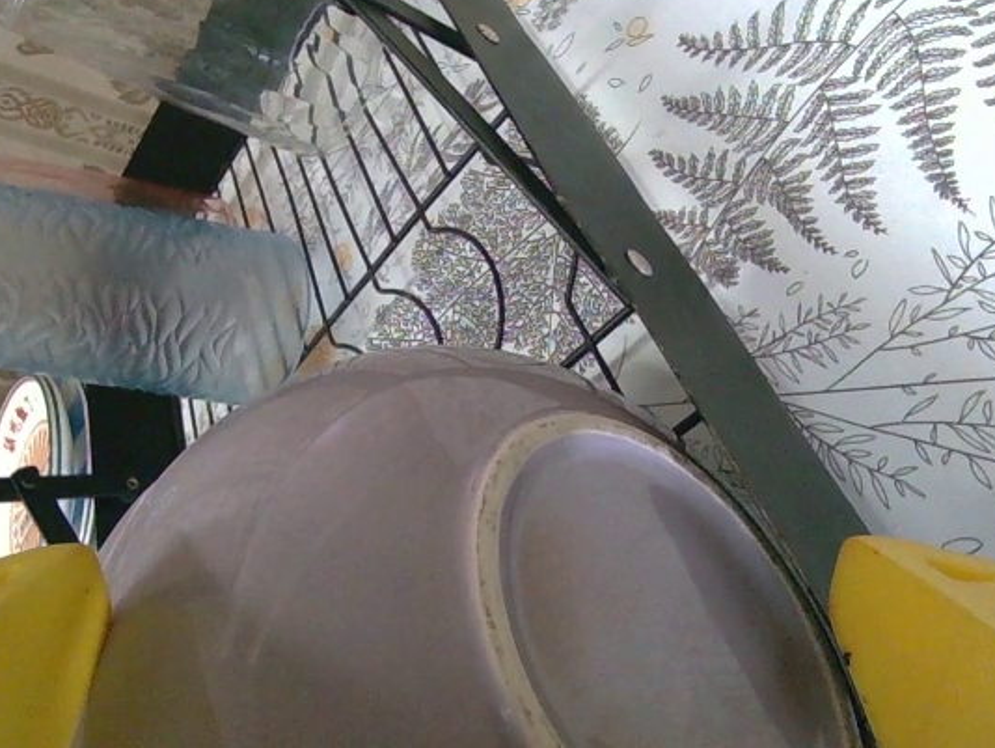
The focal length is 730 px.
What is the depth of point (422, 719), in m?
0.073
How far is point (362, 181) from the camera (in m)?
0.352
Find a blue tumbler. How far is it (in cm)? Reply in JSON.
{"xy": [23, 280], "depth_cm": 25.3}
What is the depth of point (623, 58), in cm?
25.1
